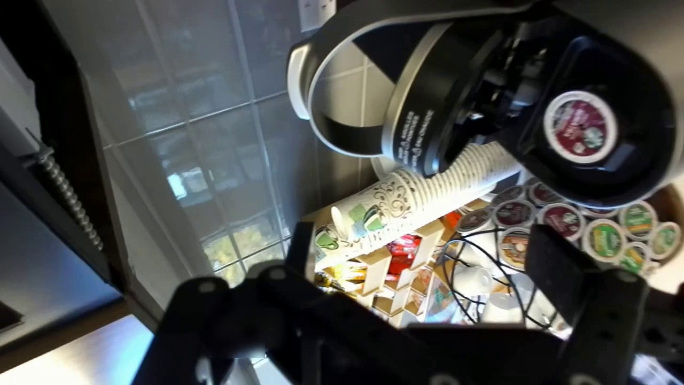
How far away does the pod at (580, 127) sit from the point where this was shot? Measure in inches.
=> about 8.9 inches
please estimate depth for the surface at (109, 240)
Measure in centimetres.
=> about 30.9 centimetres
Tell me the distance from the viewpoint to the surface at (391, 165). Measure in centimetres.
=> about 70.5 centimetres
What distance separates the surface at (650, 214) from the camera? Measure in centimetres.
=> about 48.6 centimetres
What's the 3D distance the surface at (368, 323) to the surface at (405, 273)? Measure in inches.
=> about 37.5 inches
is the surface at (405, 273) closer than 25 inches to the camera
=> no
